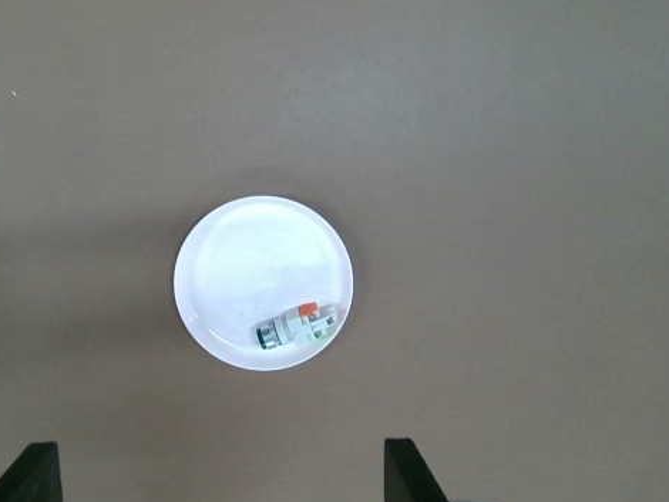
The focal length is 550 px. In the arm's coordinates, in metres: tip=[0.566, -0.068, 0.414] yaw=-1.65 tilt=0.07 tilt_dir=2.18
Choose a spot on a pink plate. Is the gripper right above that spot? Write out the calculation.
Pink plate: at (255, 262)
Spot straight below the gripper: (266, 242)
Error right in the image ≈ -0.011 m
Error up in the image ≈ -0.021 m
Image right, in the arm's axes = (cos(yaw), sin(yaw)) = (cos(-1.65), sin(-1.65)) = (-0.079, -0.997)
Image up, in the arm's axes = (-sin(yaw), cos(yaw)) = (0.997, -0.079)
Move = error right × image right + error up × image up = -0.011 × (-0.079, -0.997) + (-0.021) × (0.997, -0.079) = (-0.020, 0.013) m
Target = tip + move = (0.566, -0.068) + (-0.020, 0.013) = (0.546, -0.055) m
Distance to move = √((-0.020)² + 0.013²) = 0.024 m
Lined up (within 0.02 m)? 0.024 ≥ 0.02, so no
